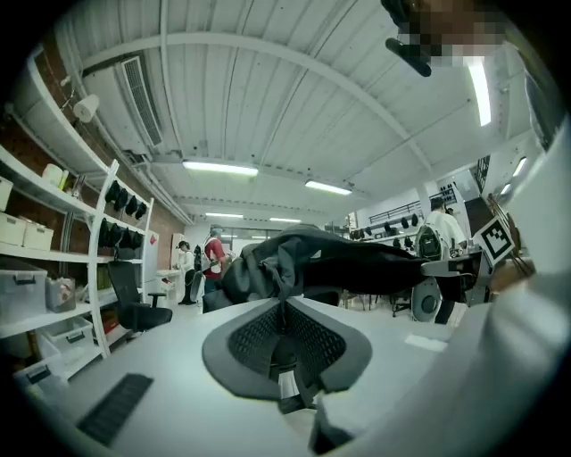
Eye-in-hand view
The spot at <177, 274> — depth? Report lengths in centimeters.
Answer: I'd estimate 299.8 cm.
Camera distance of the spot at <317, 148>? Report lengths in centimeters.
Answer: Its depth is about 213.1 cm.
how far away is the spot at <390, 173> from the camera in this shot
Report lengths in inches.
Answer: Its depth is about 104.3 in.
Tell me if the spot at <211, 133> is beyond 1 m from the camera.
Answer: yes
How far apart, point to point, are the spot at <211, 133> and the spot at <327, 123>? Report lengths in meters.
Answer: Approximately 1.734 m.
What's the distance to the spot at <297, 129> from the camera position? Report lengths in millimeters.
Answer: It's roughly 1752 mm from the lens.
